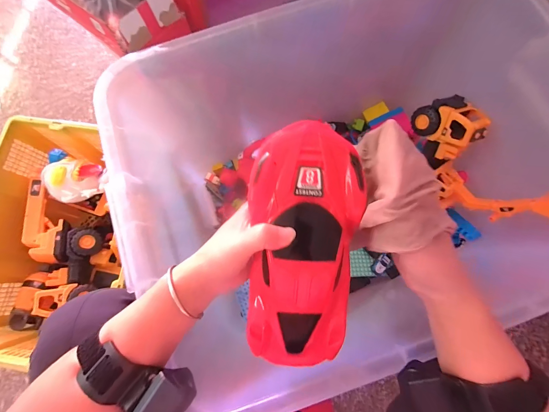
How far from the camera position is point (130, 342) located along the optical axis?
0.767ft

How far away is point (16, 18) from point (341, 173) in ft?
4.72

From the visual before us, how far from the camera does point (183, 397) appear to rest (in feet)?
0.75

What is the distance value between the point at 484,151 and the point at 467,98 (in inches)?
4.86

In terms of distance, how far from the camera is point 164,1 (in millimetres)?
428

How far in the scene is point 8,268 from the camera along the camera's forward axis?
0.65 meters

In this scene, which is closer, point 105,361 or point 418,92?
point 105,361

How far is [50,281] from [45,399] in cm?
49.9

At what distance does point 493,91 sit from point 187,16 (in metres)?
0.60

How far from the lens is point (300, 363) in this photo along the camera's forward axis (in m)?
0.28

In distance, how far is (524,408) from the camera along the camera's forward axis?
20.3 cm

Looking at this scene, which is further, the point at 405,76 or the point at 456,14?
the point at 405,76

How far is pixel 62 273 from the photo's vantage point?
2.028 ft

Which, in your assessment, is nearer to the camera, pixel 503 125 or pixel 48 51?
pixel 503 125

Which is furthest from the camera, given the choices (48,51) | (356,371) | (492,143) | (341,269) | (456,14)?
(48,51)

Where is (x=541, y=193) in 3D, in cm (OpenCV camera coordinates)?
(51.3, -2.4, 52.5)

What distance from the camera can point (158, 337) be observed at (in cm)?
24.5

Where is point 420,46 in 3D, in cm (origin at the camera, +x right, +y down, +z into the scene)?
(32.7, -35.6, 61.3)

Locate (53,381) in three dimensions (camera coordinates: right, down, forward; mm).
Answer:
(-184, 146, 228)

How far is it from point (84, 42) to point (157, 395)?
1207 millimetres

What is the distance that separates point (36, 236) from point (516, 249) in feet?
3.43

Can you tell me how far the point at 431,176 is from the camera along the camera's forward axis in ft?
0.75

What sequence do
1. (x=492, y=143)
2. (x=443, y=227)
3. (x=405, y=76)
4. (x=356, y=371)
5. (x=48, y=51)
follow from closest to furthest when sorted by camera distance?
(x=443, y=227)
(x=356, y=371)
(x=492, y=143)
(x=405, y=76)
(x=48, y=51)
